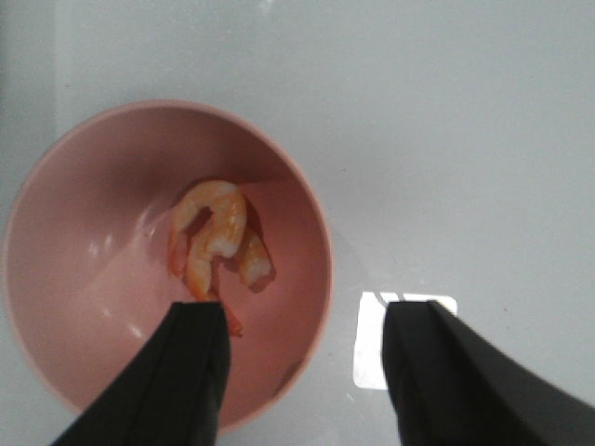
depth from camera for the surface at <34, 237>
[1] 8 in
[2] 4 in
1
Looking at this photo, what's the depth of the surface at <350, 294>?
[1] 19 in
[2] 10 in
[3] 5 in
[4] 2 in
2
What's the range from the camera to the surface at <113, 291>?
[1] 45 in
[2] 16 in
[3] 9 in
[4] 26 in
3
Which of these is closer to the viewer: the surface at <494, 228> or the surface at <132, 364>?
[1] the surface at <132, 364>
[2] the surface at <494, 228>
1
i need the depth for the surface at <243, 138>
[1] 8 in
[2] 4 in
1
